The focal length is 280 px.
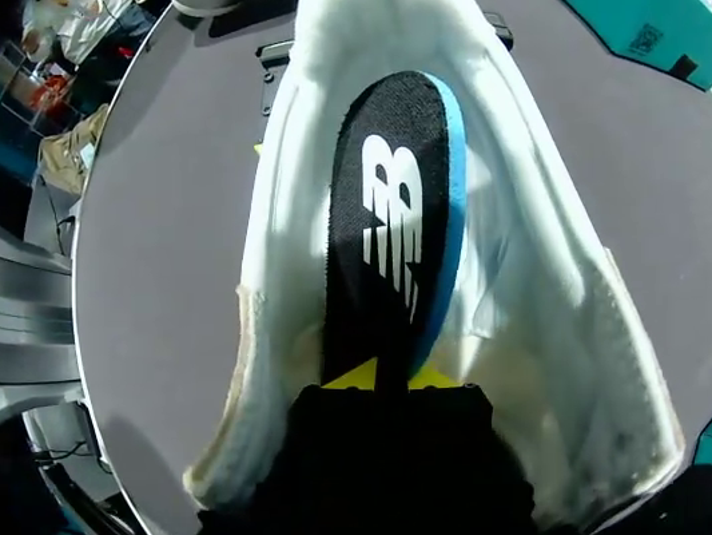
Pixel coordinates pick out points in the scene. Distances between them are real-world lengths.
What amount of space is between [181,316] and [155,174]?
0.125 metres

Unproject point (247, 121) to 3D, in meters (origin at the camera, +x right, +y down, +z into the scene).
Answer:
(-0.081, -0.103, 0.175)

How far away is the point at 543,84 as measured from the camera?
0.141 m

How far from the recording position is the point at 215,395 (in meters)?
0.150

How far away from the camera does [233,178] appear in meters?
0.168

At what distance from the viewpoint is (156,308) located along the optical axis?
168mm

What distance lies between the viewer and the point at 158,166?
189 millimetres

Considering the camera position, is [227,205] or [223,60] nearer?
[227,205]

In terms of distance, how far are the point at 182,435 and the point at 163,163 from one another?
211 mm

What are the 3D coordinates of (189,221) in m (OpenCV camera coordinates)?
(-0.117, -0.030, 0.171)

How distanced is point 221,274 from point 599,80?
32.9 cm

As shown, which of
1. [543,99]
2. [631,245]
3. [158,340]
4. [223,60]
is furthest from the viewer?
[223,60]

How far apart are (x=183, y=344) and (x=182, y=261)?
0.055 metres

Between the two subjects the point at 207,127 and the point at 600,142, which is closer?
the point at 600,142

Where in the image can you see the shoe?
(559, 351)

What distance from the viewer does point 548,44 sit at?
0.144m

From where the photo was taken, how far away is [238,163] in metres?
0.170

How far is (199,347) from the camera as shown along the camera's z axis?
0.156 m
